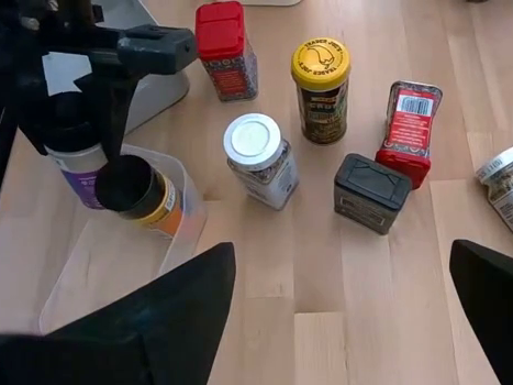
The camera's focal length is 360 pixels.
Is it an upward or downward move in the gripper's image to point at the red-lidded jar located at (223, 50)?
=> up
If the gripper moves 3 in in the direction it points, is it still short of the white-lidded jar located at (256, 160), or not? Yes or no?
=> Yes
I want to know the distance between the gripper fingertips and the orange label located at (142, 198). (Unit: inches) Number only.
=> 8.0
What lateral offset do the fingertips have to make up to be aligned with the red-lidded jar located at (223, 50) in inches? Number only. Positive means right.
=> -3.6
how far forward must the claw go to be level with the black box located at (369, 191)
(Unit: inches) Number only.
=> 6.7
How far should you strafe to line up with the red box located at (410, 132) in inches? Number only. Positive means right.
=> +3.1
From what the wrist cam shows, up or down to be dead-on the yellow-lidded jar located at (320, 88)?
=> up
